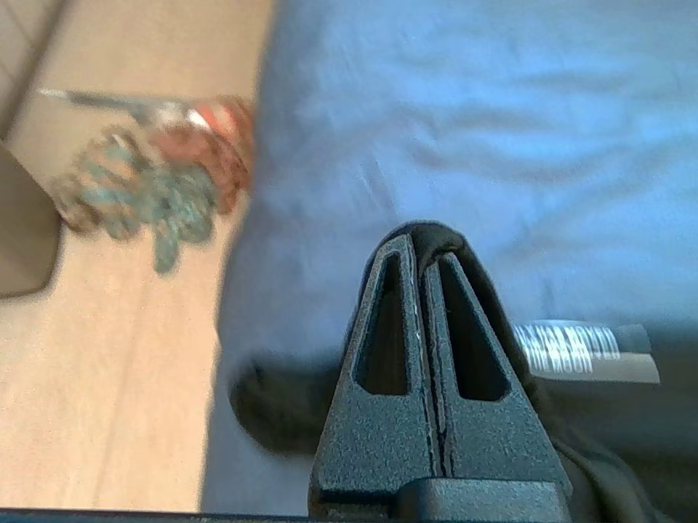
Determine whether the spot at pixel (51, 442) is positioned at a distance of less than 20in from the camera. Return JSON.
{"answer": false}
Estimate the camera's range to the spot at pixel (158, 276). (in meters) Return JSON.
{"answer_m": 1.008}
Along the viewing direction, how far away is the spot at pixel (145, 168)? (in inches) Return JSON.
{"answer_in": 43.0}
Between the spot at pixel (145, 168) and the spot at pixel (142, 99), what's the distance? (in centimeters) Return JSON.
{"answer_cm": 24.1}
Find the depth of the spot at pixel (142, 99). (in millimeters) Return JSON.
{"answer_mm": 1214}
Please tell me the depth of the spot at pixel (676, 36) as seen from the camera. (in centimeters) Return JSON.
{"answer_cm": 51.2}
